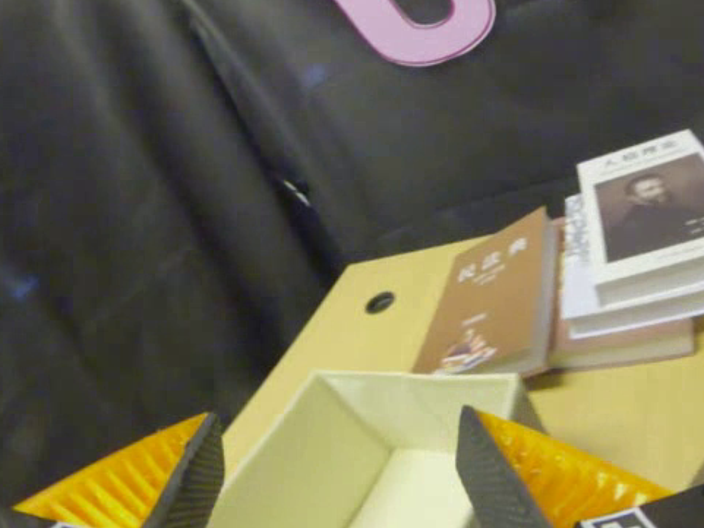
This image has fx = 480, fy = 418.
[request] Estimate the distance from the camera to the spot at (202,243). Report lengths in millimeters. Format: JSON
[reply] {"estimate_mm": 923}
[request] What is the depth value of the brown book @ (493,302) in millimeters? Format: JSON
[reply] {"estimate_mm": 531}
[request] I want the one farther from the camera, the cream storage box @ (353,524) or the spot at (233,322). Format: JSON
[reply] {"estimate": "spot at (233,322)"}
[request] From where this photo was taken, how far away is the spot at (37,420) in millimeters? Format: JSON
[reply] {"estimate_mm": 651}
[request] Tell me which of the spot at (106,129) and the spot at (590,306) is more distant from the lens. Format: JSON
[reply] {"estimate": "spot at (106,129)"}
[request] Estimate the camera's range to the spot at (347,280). Report lengths in millimeters. Format: JSON
[reply] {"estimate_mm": 905}
[request] What's the depth to the spot at (406,217) in millimeters? Format: JSON
[reply] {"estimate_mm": 1042}
